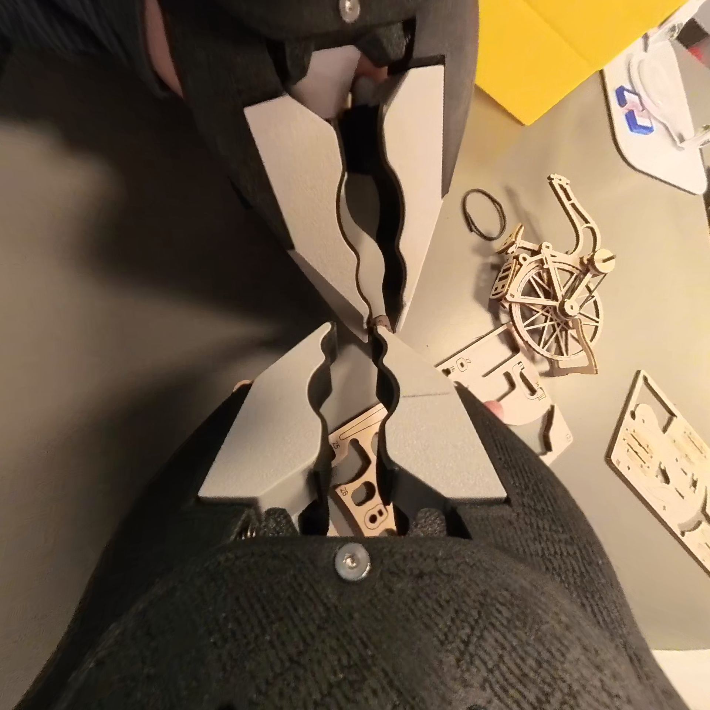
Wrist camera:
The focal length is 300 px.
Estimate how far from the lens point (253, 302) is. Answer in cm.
14.2 cm
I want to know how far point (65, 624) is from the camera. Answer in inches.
4.0 in
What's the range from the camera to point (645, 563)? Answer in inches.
8.3 in
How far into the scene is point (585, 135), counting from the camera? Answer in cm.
27.7 cm
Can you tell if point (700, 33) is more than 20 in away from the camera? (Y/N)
Y
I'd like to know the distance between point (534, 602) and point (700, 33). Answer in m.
1.807 m
